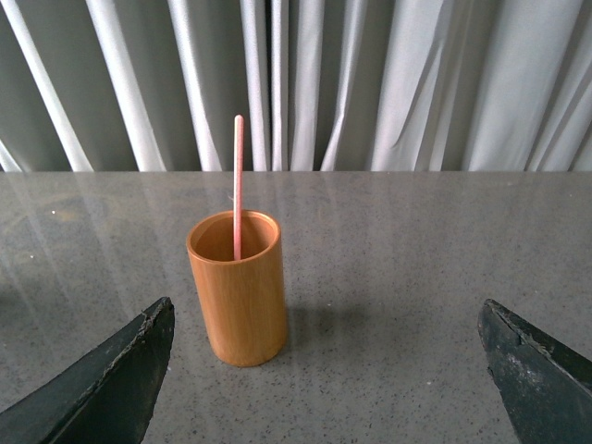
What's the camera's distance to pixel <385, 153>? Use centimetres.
Roughly 68.2 centimetres
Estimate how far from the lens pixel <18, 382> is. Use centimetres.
Roughly 34.6 centimetres
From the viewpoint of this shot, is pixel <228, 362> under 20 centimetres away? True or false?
False
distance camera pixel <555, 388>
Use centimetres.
Roughly 7.4 centimetres
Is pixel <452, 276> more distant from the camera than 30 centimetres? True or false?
True
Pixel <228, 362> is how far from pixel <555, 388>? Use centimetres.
Roughly 32.4 centimetres
